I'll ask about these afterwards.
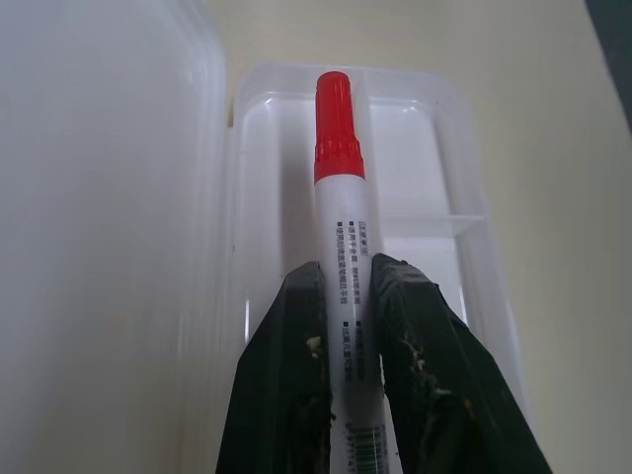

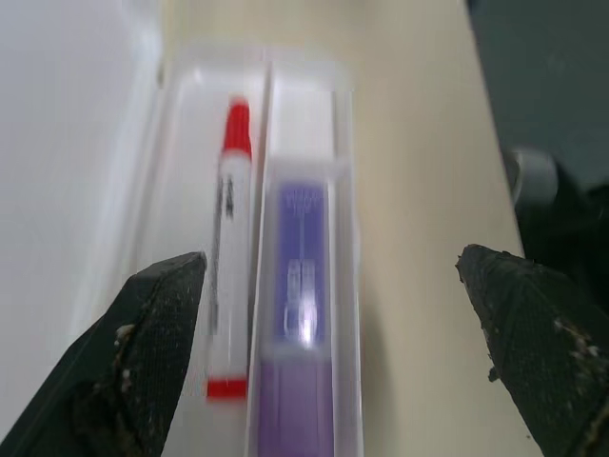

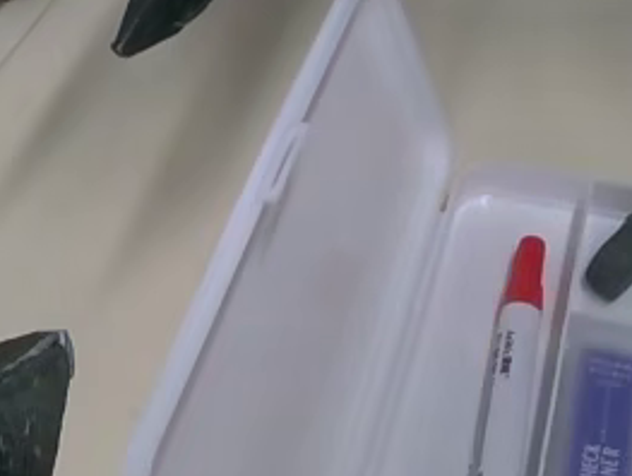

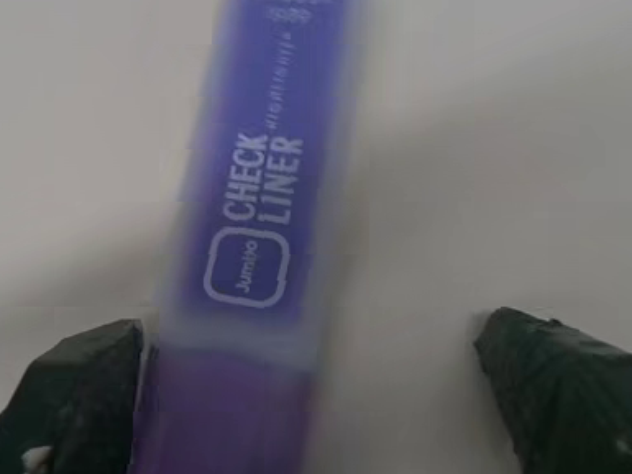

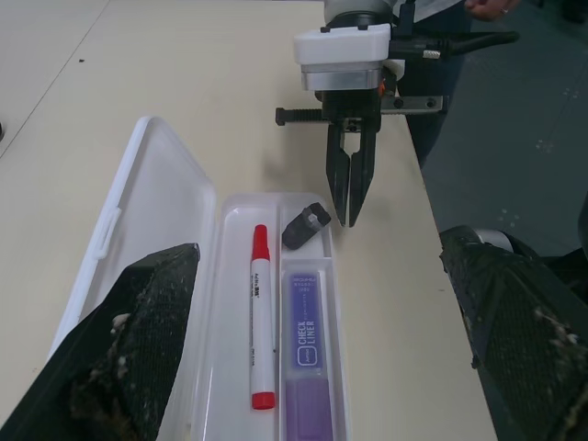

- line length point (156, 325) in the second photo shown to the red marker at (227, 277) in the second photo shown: 8.1 centimeters
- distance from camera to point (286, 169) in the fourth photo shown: 11.0 centimeters
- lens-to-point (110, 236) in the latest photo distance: 16.8 centimeters
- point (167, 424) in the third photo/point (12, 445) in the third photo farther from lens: point (167, 424) in the third photo
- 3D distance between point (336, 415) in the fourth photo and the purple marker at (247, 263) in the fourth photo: 2.9 centimeters
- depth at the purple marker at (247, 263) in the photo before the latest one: 10.5 centimeters
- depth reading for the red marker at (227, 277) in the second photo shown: 15.2 centimeters
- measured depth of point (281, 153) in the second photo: 17.9 centimeters
